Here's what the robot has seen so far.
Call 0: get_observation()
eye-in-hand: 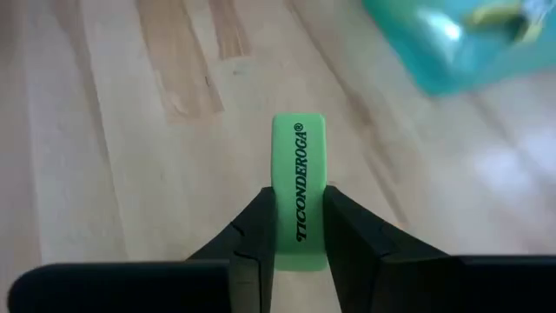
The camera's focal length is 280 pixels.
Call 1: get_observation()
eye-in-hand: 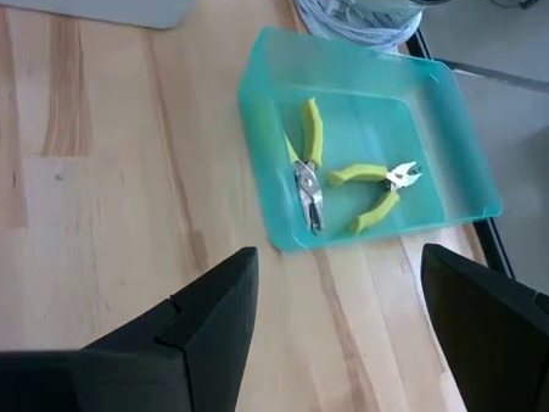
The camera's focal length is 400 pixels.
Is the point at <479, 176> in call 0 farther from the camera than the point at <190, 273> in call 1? no
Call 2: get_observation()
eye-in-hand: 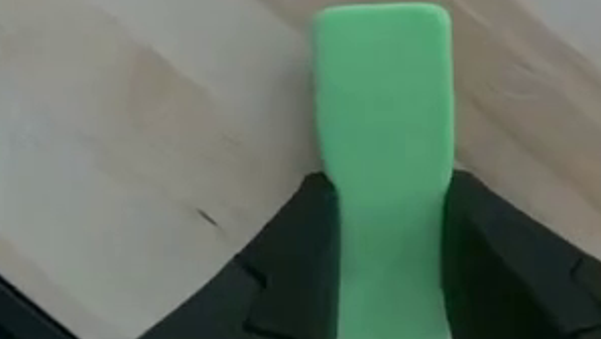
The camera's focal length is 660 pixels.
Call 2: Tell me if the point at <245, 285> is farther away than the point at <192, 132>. no
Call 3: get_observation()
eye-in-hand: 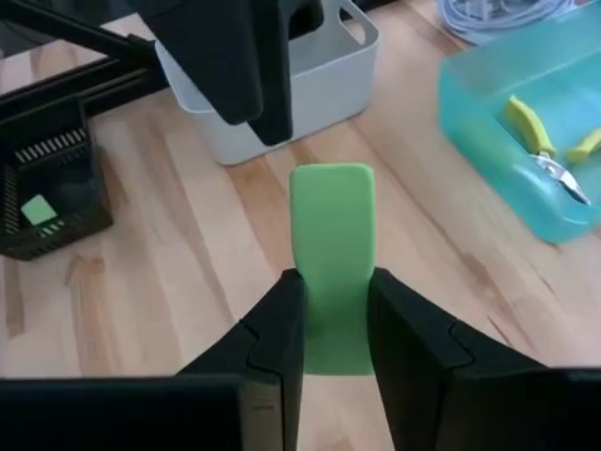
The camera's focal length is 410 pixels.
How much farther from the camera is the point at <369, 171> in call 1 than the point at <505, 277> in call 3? 2.7 inches
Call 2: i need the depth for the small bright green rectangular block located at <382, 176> around 4.0 inches
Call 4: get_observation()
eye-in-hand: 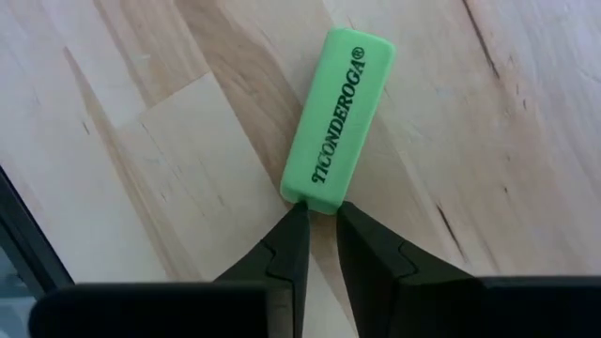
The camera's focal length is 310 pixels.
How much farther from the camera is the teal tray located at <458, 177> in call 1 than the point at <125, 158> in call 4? 12.9 inches
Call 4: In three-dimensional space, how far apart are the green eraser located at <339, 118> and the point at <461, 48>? around 1.8 inches
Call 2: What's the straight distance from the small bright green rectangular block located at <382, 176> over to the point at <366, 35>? around 0.8 inches
